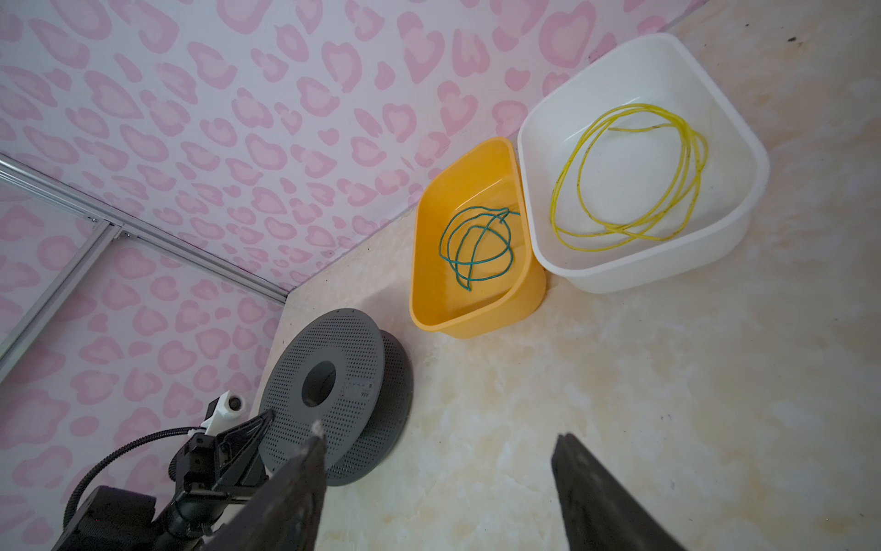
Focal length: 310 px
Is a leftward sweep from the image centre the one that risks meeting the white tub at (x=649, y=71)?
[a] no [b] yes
a
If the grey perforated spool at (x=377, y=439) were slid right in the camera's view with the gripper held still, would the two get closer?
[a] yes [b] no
a
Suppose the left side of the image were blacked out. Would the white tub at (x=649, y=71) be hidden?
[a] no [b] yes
a
